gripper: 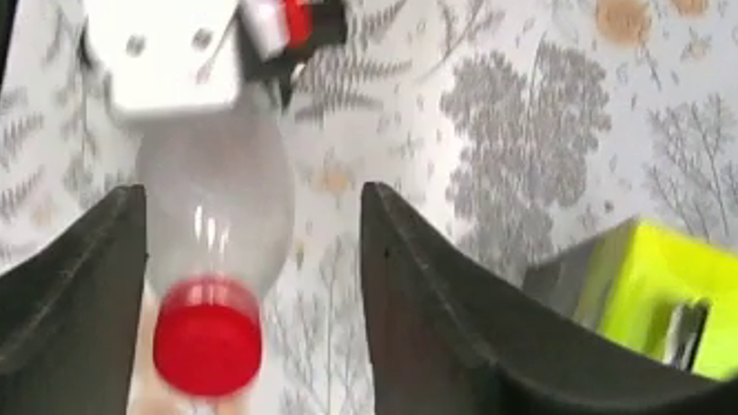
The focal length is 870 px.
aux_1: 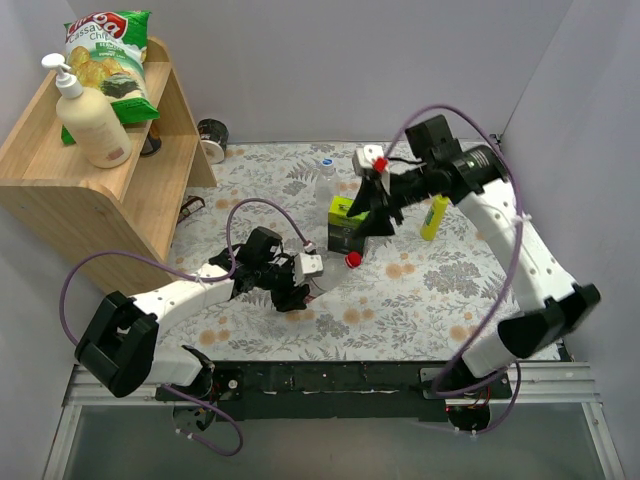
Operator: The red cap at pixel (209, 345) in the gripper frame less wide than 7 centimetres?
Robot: Yes
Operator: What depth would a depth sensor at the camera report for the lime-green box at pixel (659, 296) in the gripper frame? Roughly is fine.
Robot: I'd estimate 27 centimetres.
